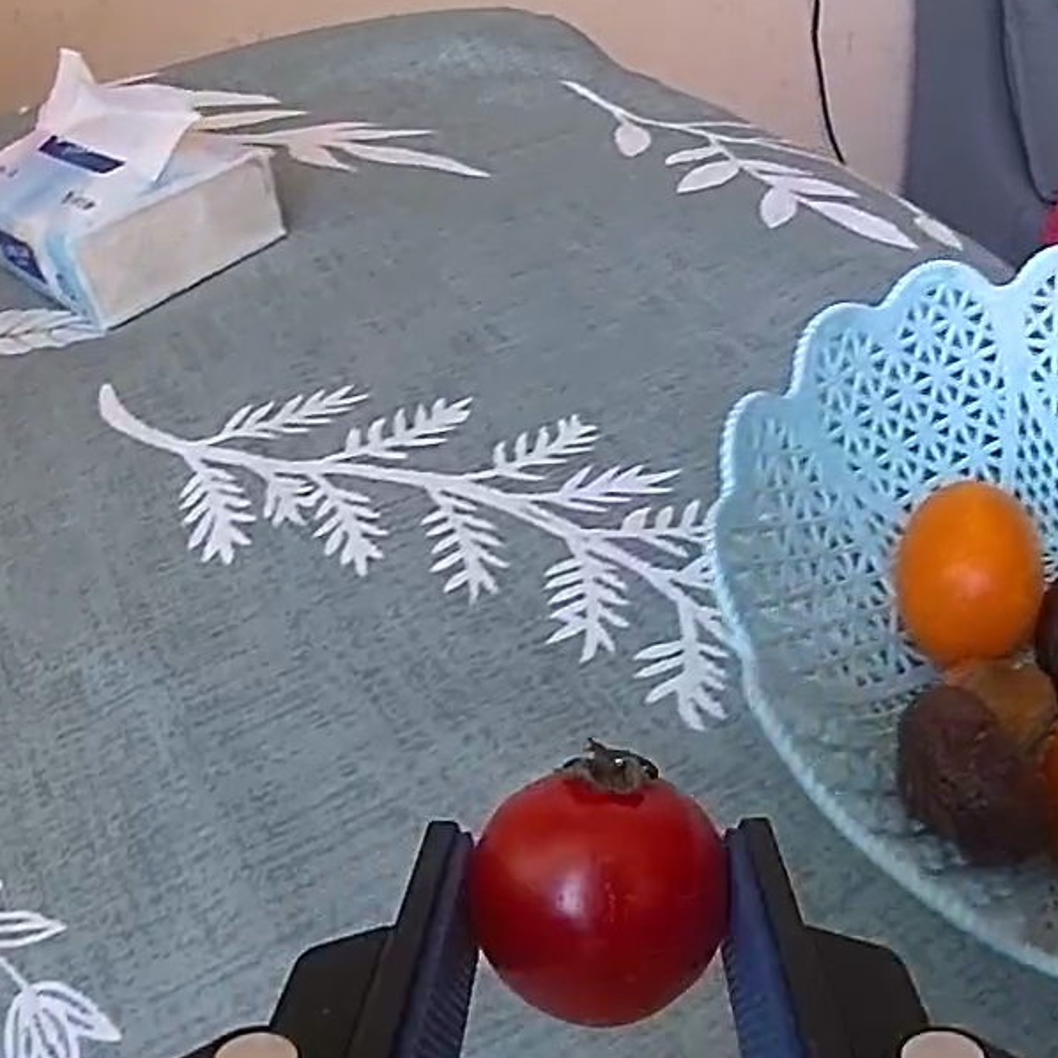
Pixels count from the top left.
1. Ignore everything else; how wide is the red fruit at pixel x=593, y=873?
about 2.8 centimeters
2. Find the distance between the red fruit at pixel x=593, y=873 and the camera.
about 10.7 centimeters
3. From where this photo was taken, how far away is the tissue box at pixel x=101, y=241?
about 35.3 centimeters
